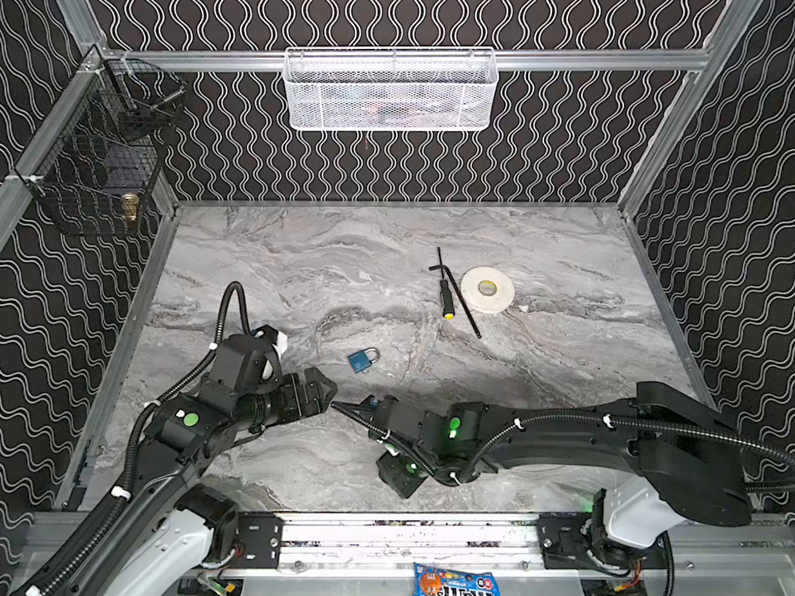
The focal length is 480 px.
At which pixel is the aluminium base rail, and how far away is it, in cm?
(309, 545), 76.8 cm
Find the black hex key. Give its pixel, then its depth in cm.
(443, 267), 109.5 cm
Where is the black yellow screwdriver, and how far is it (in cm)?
(445, 302), 102.1 cm
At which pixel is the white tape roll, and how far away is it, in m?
(489, 290), 1.060 m
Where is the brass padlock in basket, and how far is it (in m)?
(129, 199), 0.825 m
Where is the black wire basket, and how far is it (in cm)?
(92, 173), 94.4 cm
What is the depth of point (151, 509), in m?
0.552
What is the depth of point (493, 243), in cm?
114.9
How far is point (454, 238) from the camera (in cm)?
116.1
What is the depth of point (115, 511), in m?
0.465
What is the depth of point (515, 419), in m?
0.533
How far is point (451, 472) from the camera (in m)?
0.581
